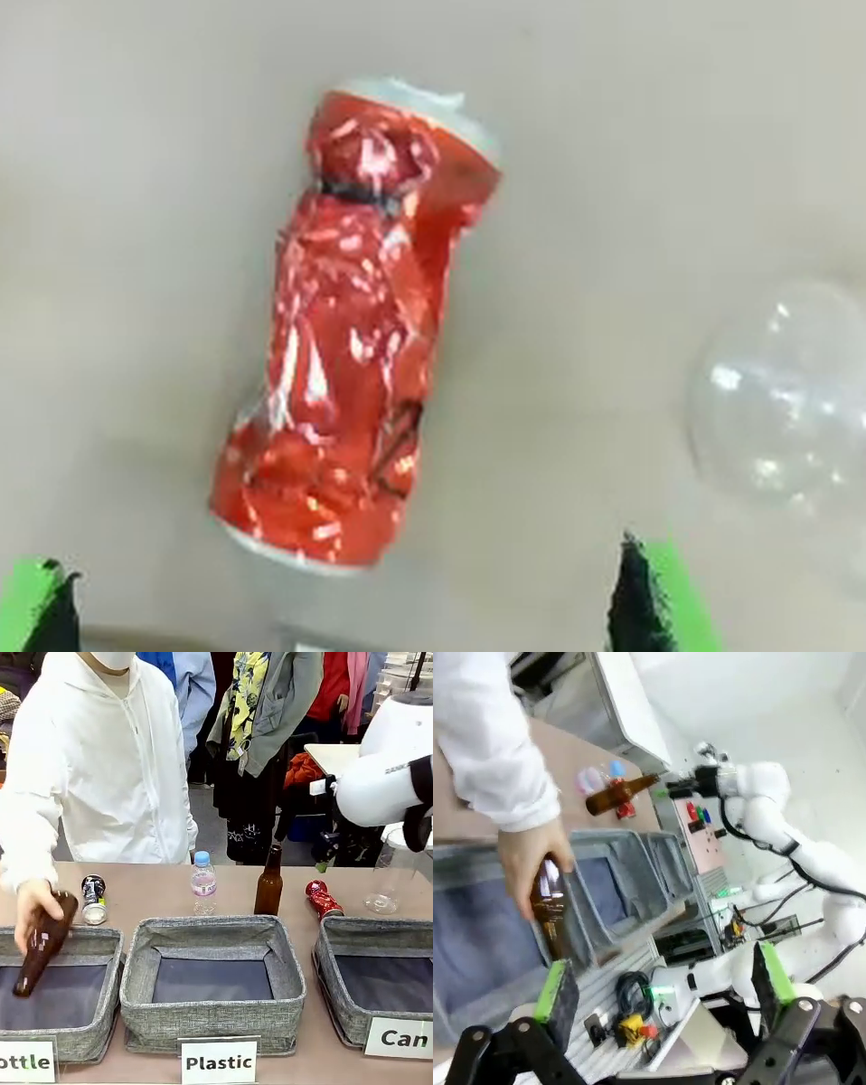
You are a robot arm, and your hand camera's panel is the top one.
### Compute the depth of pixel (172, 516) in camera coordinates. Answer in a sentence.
The camera sees pixel (172, 516) at a depth of 29.1 centimeters.

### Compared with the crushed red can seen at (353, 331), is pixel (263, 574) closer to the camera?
Nope

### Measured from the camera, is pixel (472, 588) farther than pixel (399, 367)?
Yep

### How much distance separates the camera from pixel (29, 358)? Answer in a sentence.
From the lens, pixel (29, 358) is about 27.5 centimeters away.

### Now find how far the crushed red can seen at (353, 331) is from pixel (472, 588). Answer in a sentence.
As the crow flies, pixel (472, 588) to the crushed red can seen at (353, 331) is 10.9 centimeters.

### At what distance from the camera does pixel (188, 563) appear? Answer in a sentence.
Pixel (188, 563) lies at roughly 29.4 centimeters from the camera.

